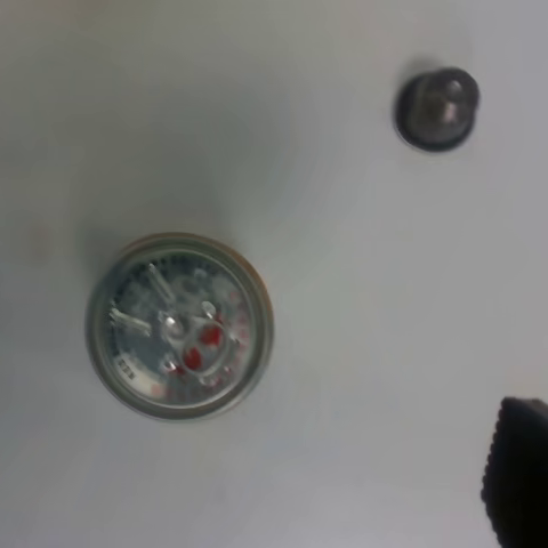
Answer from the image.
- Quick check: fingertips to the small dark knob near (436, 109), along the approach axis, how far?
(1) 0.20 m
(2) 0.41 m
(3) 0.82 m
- (1) 0.20 m
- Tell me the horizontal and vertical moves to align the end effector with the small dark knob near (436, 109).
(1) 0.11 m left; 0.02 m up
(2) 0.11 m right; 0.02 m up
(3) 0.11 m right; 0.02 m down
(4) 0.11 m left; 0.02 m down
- (2) 0.11 m right; 0.02 m up
